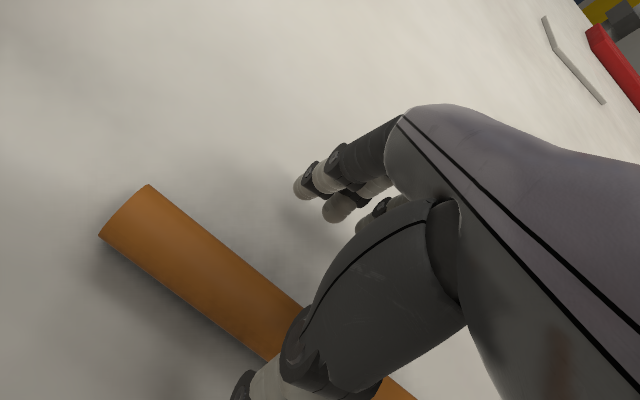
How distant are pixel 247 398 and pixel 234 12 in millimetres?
277

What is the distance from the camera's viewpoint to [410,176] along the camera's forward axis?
0.100 metres

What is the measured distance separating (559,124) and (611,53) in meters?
1.154

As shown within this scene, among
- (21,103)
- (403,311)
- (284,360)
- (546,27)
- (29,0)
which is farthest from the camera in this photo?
(546,27)

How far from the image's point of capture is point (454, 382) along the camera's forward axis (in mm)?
268

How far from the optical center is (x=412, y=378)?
9.70 inches

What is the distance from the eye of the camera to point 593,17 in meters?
3.691

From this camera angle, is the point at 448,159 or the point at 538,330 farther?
the point at 448,159

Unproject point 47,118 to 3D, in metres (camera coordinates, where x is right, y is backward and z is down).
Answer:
(-0.127, -0.181, -0.038)

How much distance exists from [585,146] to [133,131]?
0.881 metres

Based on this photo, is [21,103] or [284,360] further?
[21,103]

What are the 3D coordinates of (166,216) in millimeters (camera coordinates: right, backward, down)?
(-64, -163, 7)

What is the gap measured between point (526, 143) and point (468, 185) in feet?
0.051

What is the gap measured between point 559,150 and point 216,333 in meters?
0.164

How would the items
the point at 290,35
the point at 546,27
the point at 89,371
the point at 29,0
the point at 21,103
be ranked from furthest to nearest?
1. the point at 546,27
2. the point at 290,35
3. the point at 29,0
4. the point at 21,103
5. the point at 89,371

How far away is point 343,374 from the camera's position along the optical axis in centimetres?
9.0

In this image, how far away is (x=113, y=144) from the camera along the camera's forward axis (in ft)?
0.638

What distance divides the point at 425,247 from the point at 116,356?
142 millimetres

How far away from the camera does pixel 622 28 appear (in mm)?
3002

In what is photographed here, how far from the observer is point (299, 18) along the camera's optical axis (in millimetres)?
350

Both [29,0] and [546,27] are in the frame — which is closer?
[29,0]

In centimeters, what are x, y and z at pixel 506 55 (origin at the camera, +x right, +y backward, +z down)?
(35.2, -73.4, -27.3)

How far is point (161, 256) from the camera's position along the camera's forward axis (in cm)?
16.0
